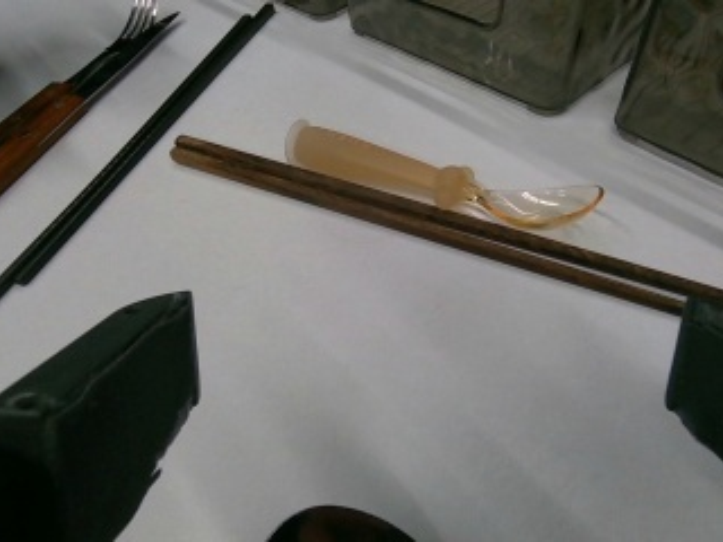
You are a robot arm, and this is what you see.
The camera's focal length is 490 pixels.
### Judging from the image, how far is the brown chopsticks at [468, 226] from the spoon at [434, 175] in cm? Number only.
2.6

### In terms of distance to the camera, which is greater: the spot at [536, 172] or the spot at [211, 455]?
spot at [536, 172]

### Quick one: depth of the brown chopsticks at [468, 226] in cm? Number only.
18.1

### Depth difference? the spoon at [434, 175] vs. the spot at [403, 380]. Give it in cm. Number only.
4.1

